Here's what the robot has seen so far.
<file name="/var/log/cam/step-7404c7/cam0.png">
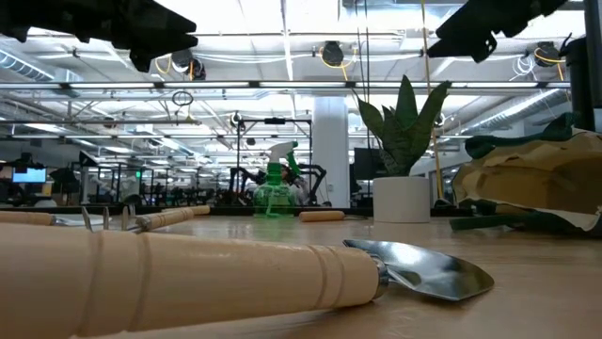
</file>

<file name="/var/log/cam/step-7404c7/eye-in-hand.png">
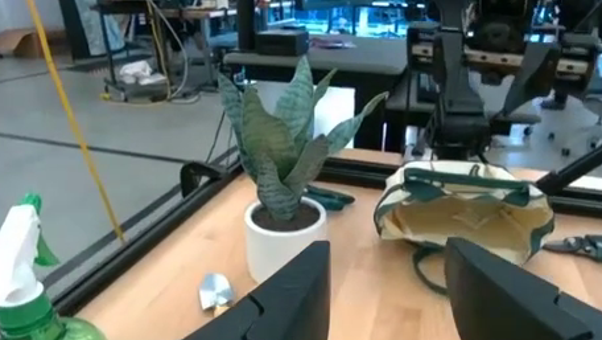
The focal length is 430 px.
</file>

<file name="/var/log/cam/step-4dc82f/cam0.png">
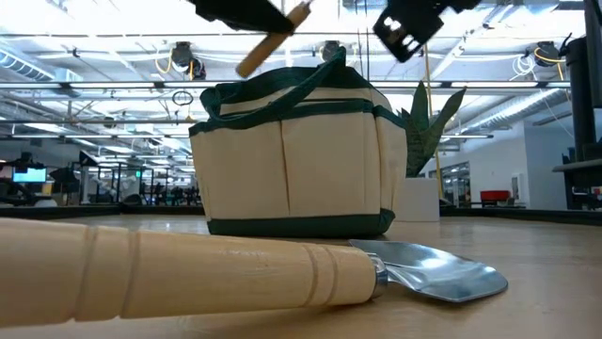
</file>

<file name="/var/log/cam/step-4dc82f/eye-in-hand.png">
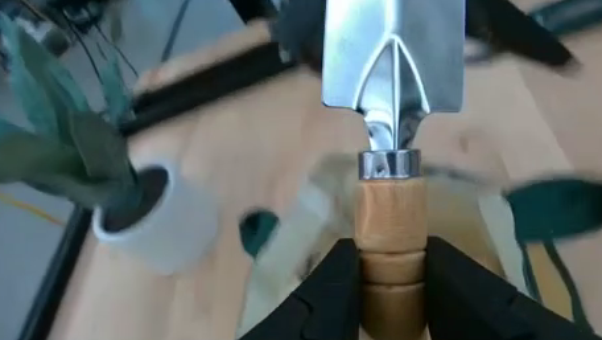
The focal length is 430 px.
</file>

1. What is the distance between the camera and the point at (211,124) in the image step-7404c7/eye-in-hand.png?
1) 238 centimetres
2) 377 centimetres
2)
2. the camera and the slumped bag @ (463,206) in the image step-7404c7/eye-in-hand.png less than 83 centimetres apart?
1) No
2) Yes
2)
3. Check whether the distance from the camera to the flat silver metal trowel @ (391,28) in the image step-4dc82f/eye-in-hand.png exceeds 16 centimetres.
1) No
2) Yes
1)
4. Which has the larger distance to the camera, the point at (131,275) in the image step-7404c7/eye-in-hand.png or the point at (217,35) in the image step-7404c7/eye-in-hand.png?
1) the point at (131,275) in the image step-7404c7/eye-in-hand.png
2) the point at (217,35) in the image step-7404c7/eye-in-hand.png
2)
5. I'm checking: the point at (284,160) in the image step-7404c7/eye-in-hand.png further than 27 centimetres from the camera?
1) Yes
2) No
1)
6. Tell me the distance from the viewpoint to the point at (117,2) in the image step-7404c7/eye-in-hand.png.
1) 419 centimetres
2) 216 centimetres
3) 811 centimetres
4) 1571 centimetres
1)
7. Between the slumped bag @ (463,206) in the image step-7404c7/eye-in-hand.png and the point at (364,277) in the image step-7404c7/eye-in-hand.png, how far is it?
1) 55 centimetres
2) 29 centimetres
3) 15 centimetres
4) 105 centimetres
3)
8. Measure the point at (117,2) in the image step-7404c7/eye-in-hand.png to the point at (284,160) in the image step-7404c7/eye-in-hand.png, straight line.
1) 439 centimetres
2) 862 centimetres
1)
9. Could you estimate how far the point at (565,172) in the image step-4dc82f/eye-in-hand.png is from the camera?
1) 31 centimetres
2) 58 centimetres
1)
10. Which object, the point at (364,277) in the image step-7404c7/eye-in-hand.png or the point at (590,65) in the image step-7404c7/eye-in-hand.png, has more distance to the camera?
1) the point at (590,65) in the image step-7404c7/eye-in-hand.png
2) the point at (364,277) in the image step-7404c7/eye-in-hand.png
2)
